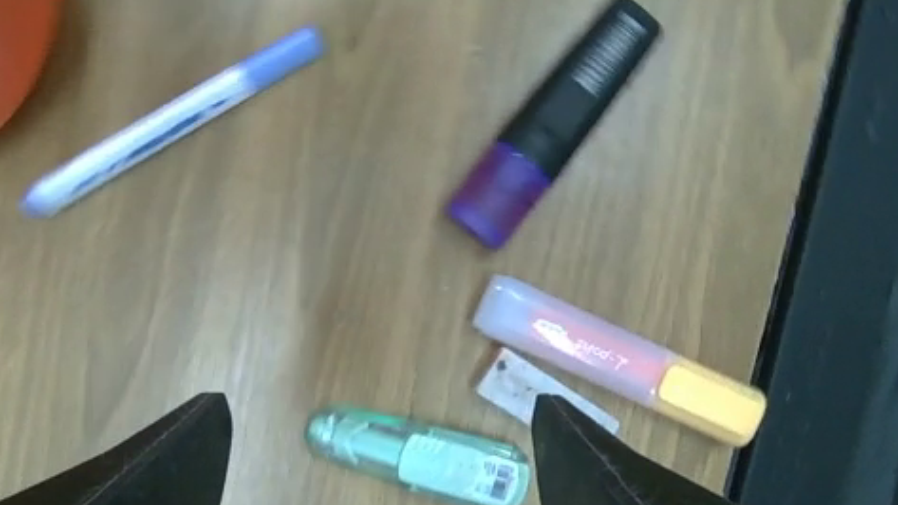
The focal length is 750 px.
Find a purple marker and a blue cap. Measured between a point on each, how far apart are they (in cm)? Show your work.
Purple marker: pixel (517, 168), depth ≈ 27.1 cm
Blue cap: pixel (295, 52), depth ≈ 27.1 cm
Difference in the image plane ≈ 9.2 cm
Depth difference = 27.1 − 27.1 = 0.0 cm
Straight-line distance = √(difference in the image plane² + depth difference²) = √(9.2² + 0.0²) = 9.2 cm
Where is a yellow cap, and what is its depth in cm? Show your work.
Location: (724, 409)
Opposite edges: (660, 381), (758, 423)
Size in pixels = √((758 − 660)² + (423 − 381)²) = 107 px
True size ≈ 4.1 cm
Depth = focal length × true size / size in pixels = 750 × 4.1 / 107 = 28.7 cm
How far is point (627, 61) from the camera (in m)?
0.275
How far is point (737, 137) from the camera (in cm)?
29.2
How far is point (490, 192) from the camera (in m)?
0.271
